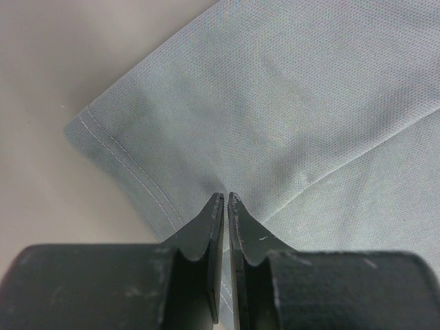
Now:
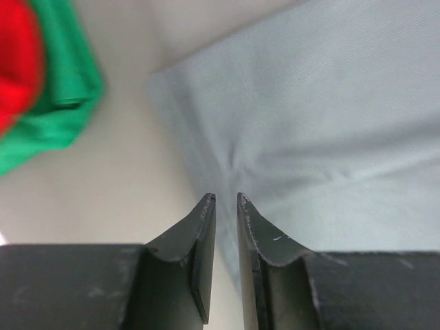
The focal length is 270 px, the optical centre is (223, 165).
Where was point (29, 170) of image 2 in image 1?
out of view
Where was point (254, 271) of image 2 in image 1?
on the gripper
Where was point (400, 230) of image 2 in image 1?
[335, 191]
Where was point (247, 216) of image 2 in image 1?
on the gripper
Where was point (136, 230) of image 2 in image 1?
hidden
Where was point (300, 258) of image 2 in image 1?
on the gripper
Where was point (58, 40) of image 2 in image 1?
out of view
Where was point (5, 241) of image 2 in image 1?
out of view
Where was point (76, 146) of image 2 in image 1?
out of view
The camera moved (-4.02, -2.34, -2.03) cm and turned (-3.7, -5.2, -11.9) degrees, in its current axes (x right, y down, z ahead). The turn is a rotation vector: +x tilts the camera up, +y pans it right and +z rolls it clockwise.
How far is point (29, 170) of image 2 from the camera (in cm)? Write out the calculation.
Same point in image 1: out of view, so can't triangulate
Depth by eye ≈ 23.0 cm
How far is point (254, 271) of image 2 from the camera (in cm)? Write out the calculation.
Same point in image 1: it moves with the camera, so can't triangulate
Depth by eye ≈ 5.3 cm
